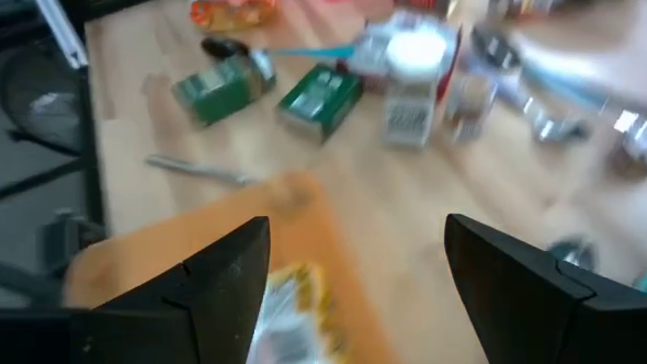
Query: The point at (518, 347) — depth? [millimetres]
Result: 77
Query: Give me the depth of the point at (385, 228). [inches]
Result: 12.4
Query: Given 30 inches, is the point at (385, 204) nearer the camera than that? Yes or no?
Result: yes
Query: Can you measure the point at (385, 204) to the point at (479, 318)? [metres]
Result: 0.234
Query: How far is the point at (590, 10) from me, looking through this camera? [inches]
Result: 16.9
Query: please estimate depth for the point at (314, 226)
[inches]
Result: 12.7
